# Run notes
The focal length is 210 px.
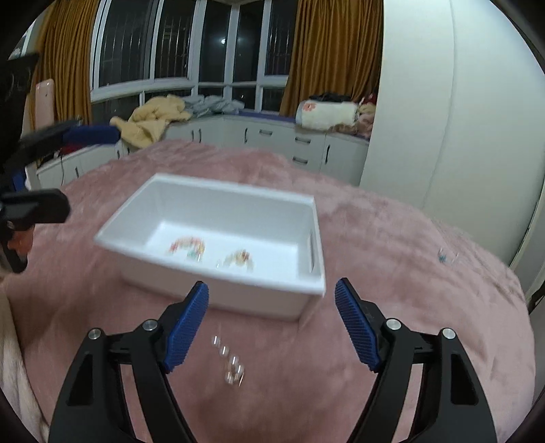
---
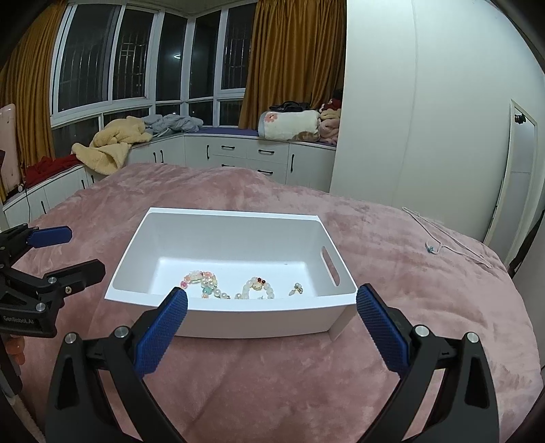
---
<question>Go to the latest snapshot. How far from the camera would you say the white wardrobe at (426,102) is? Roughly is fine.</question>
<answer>74 cm</answer>
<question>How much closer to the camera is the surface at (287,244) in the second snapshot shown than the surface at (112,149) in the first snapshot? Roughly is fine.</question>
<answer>71 cm</answer>
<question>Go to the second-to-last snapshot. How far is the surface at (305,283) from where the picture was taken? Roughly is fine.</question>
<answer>21 cm</answer>
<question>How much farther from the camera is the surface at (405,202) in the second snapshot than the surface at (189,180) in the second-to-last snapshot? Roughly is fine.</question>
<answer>72 cm</answer>
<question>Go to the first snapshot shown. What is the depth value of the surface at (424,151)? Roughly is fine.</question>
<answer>81 cm</answer>
